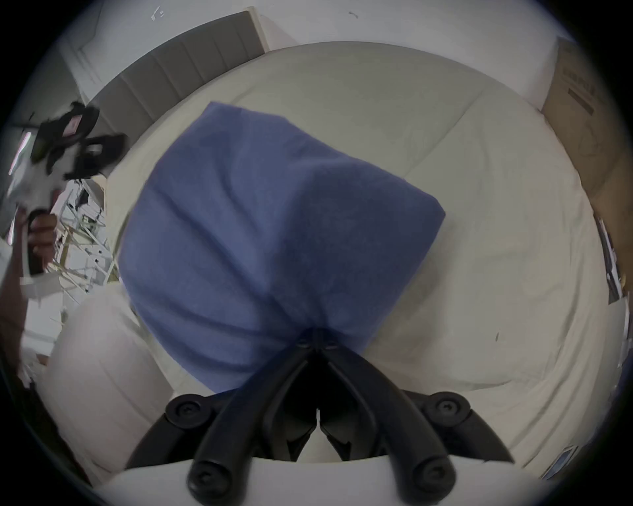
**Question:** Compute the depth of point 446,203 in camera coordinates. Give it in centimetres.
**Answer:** 12.3 centimetres from the camera.

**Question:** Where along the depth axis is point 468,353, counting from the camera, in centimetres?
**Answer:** Point 468,353 sits about 9.8 centimetres away.

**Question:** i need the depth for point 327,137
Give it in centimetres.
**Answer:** Maybe 16.9 centimetres.

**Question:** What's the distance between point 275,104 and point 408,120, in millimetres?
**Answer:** Just about 196 millimetres.

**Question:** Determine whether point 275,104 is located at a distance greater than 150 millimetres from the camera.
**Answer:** Yes

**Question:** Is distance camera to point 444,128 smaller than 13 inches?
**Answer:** Yes

